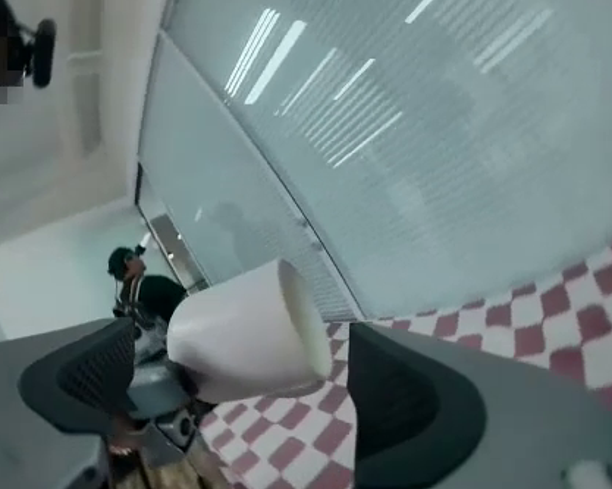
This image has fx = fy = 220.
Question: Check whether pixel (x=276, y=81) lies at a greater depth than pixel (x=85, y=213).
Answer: no

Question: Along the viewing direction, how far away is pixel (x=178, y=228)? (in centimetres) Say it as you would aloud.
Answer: one hundred forty-five centimetres

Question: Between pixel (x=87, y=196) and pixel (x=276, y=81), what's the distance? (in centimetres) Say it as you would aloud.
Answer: two hundred fifty-seven centimetres

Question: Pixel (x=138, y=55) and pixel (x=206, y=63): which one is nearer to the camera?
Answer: pixel (x=206, y=63)

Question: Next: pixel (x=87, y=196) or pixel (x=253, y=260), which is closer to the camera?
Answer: pixel (x=253, y=260)

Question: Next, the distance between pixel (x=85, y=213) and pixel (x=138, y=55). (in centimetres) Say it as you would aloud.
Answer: one hundred eighty-four centimetres

